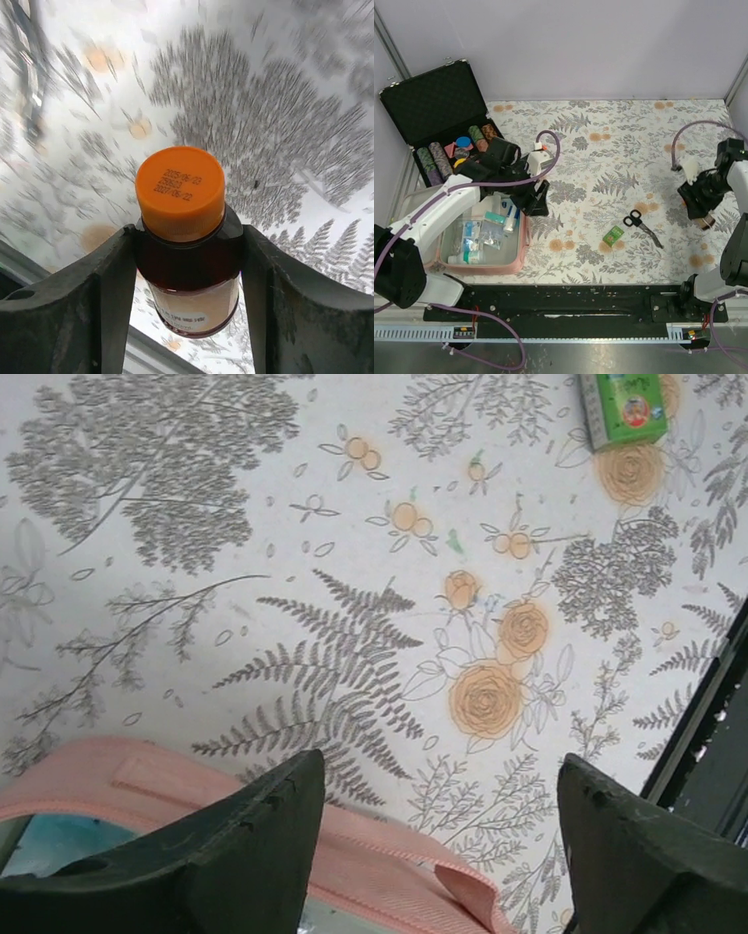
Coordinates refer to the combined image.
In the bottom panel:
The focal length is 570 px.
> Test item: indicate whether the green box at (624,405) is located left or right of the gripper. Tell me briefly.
Aligning the TCP with the green box at (624,405) requires a shift to the right.
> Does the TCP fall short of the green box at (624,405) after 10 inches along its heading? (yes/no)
no
